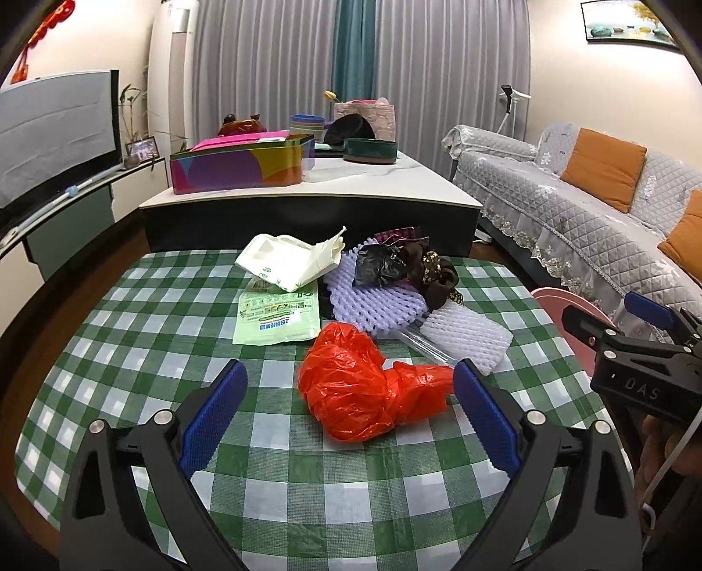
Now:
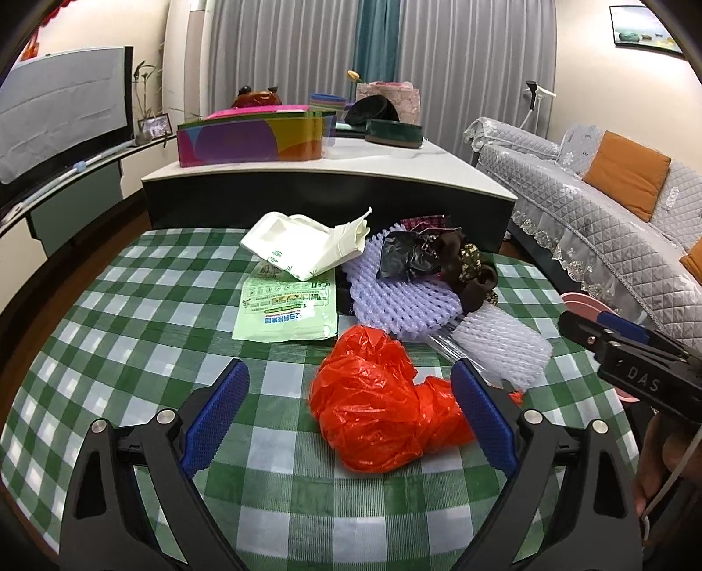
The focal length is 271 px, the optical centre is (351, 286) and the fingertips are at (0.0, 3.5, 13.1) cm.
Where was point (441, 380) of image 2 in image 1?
[406, 364]
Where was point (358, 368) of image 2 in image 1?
[333, 353]
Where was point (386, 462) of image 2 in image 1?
[363, 431]
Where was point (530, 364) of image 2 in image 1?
[490, 351]
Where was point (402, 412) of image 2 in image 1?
[371, 387]
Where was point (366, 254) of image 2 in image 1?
[343, 266]
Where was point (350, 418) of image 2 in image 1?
[329, 393]
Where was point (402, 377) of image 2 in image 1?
[371, 361]
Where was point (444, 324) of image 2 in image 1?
[412, 321]
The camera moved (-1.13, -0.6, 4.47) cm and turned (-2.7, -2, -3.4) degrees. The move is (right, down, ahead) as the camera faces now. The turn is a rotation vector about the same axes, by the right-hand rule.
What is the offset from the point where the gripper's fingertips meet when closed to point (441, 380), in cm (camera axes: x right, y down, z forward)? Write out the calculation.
In image 1: (406, 364)
Lens distortion: too large to triangulate
Depth by eye: about 16.0 cm
Right of the camera: about 5.8 cm
Down from the camera: about 6.0 cm
Offset = (right, down, depth) - fingertips = (5.8, 6.0, 16.0) - (0.0, 3.5, 13.1) = (5.8, 2.5, 2.9) cm
Between the fingers? no
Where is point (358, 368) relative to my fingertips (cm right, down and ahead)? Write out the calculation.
In image 1: (333, 353)
Lens distortion: small
Corrected for the turn = (333, 353) rotated by (2.7, 2, 3.4) degrees = (339, 339)
Parallax in y = 339 - 368 = -29 px
Pixels from centre = 339 - 286 = 53 px
Depth = (focal length * move down - pixels from centre * move ahead) / parallax = (271 * (-0.6) - 53 * 4.47) / (-29) = (-162.6 - 236.91) / (-29) = -399.51 / (-29) = 13.8 cm
Right of the camera = (x - centre x) * depth / focal length = (358 - 351) * 13.8 / 271 = 0.4 cm
Down from the camera = (y - centre y) * depth / focal length = (368 - 286) * 13.8 / 271 = 4.2 cm
Offset = (right, down, depth) - fingertips = (0.4, 4.2, 13.8) - (0.0, 3.5, 13.1) = (0.4, 0.7, 0.7) cm
Between the fingers? maybe
